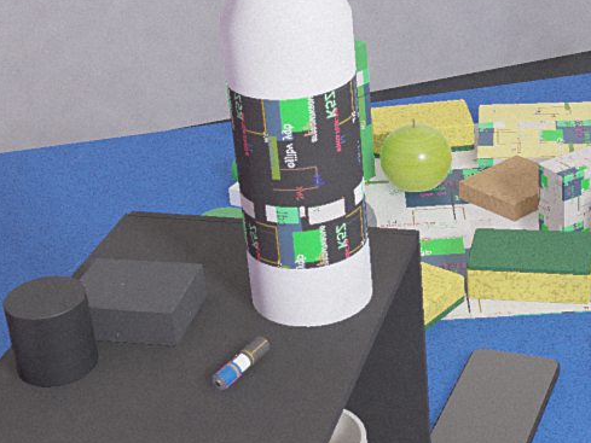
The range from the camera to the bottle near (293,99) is 73.9cm.
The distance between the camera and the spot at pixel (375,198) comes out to 142.6cm.
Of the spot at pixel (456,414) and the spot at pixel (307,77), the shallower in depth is the spot at pixel (307,77).
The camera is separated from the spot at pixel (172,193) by 148.3cm.
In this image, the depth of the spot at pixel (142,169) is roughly 154.7cm.
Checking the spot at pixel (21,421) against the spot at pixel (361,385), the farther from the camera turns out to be the spot at pixel (361,385).
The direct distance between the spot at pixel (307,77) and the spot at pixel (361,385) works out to 31.3cm.
